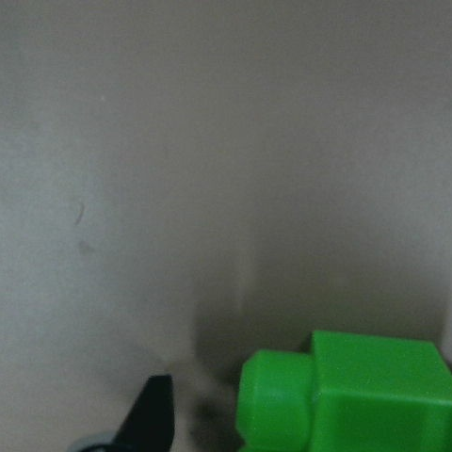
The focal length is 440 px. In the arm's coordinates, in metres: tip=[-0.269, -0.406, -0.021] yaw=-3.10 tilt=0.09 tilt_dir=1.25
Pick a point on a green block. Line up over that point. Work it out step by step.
Green block: at (364, 393)
Where the gripper would land: (303, 383)
Offset right in the image ≈ 0.014 m
Offset up in the image ≈ 0.024 m, after correcting for the viewing angle (in raw pixels, the point is below the landing spot)
Image right, in the arm's axes = (cos(yaw), sin(yaw)) = (cos(-3.10), sin(-3.10)) = (-0.999, -0.042)
Image up, in the arm's axes = (-sin(yaw), cos(yaw)) = (0.042, -0.999)
Move = offset right × image right + offset up × image up = 0.014 × (-0.999, -0.042) + 0.024 × (0.042, -0.999) = (-0.013, -0.025) m
Goal = tip + move = (-0.269, -0.406) + (-0.013, -0.025) = (-0.282, -0.431) m
Length of the move = √((-0.013)² + (-0.025)²) = 0.028 m
Lined up to begin with (within 0.02 m)? 0.028 ≥ 0.02, so no
